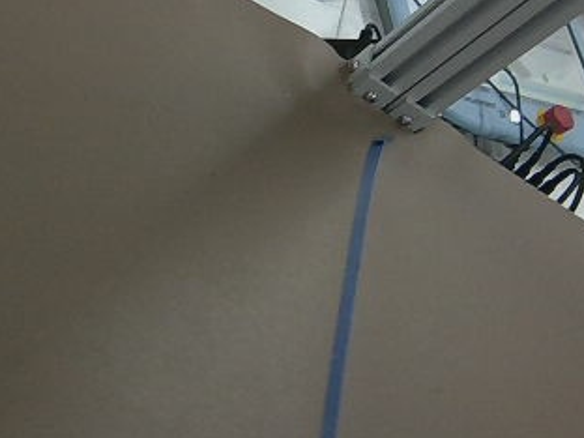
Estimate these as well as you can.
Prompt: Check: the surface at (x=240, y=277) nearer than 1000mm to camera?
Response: yes

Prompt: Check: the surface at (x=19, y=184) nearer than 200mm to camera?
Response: no

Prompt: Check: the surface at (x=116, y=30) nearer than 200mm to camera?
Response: no

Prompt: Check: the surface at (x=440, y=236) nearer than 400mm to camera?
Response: no

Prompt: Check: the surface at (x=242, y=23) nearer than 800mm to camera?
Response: yes

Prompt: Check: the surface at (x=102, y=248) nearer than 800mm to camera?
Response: yes

